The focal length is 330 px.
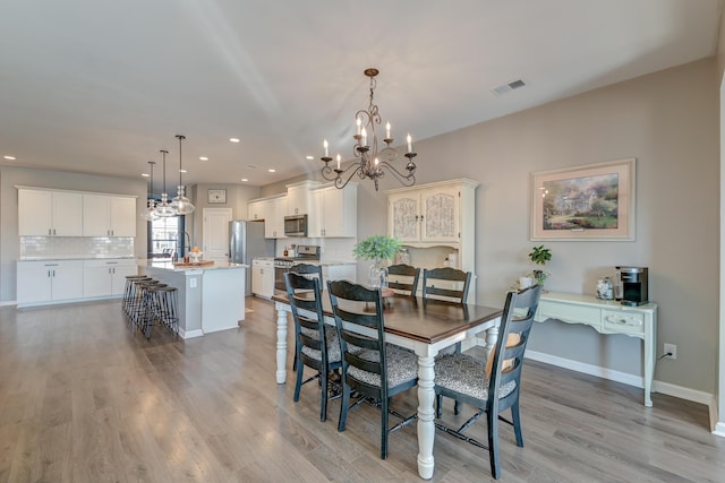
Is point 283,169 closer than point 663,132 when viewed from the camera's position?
No

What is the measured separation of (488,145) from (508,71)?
119 centimetres

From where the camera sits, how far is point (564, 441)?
213 centimetres

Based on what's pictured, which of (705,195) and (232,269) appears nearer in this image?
(705,195)

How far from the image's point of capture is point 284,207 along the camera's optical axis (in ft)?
23.0

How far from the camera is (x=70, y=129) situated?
4254 millimetres

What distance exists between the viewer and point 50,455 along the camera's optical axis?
1.97 meters

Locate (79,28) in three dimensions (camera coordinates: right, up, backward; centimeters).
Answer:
(-193, 145, -225)

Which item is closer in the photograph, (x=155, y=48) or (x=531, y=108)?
(x=155, y=48)

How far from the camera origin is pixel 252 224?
7.59 metres

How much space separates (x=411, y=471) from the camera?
1.86 m

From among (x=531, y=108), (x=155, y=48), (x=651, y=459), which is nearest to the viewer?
(x=651, y=459)

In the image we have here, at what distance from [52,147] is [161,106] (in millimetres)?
2991

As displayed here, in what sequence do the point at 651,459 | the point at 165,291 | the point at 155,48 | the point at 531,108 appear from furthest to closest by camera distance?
the point at 165,291, the point at 531,108, the point at 155,48, the point at 651,459

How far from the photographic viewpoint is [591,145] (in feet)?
10.5

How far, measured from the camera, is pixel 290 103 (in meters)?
3.48

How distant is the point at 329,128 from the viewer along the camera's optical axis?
423 cm

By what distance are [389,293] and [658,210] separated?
243 cm

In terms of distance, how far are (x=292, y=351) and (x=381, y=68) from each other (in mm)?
3000

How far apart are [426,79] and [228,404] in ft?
10.5

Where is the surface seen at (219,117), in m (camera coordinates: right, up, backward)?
(-1.66, 1.45, -3.84)

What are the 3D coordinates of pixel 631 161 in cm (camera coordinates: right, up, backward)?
(241, 72, -296)

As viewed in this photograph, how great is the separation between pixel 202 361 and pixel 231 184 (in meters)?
5.69
